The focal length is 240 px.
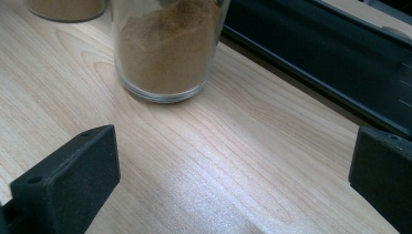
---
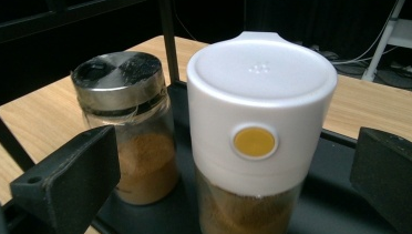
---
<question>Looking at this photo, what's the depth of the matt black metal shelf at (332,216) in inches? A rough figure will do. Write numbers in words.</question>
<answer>Seven inches.</answer>
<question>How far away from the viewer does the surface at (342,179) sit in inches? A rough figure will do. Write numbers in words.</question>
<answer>Eight inches.</answer>
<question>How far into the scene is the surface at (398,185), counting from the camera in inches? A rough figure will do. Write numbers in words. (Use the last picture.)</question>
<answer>Three inches.</answer>
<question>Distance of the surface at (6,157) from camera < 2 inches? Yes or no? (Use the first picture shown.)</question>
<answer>No.</answer>
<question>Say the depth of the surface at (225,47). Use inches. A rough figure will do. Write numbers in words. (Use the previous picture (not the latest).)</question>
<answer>Nine inches.</answer>
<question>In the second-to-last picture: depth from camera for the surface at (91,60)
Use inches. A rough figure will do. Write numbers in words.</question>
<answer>Seven inches.</answer>
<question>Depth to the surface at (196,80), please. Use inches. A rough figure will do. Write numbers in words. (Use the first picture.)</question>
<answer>Six inches.</answer>
